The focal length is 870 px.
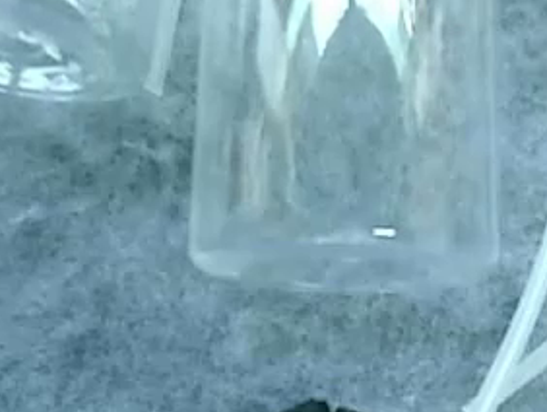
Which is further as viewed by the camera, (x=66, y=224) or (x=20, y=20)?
(x=66, y=224)

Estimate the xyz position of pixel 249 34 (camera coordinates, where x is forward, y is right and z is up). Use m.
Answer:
(0.145, -0.004, 0.028)

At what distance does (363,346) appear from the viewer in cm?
13.5

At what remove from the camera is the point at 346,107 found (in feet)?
0.47

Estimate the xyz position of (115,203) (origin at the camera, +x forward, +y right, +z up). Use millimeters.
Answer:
(146, -25, 0)

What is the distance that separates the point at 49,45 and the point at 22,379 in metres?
0.05

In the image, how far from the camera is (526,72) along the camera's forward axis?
141 mm

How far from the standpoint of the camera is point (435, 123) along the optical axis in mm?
141

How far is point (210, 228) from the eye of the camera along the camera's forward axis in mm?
143

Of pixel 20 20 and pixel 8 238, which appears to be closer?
pixel 20 20

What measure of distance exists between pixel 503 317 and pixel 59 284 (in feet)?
0.23

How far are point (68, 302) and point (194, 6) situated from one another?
0.173 feet

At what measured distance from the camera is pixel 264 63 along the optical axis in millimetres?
144

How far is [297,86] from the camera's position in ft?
0.47

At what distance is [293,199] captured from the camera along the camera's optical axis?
14.2 cm

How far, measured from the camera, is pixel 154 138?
148mm

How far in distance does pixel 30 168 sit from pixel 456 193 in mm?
69

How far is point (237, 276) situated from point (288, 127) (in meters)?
0.03

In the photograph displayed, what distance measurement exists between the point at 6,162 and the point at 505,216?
0.08 metres

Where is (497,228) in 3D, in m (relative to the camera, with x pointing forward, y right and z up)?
(0.136, 0.036, -0.003)
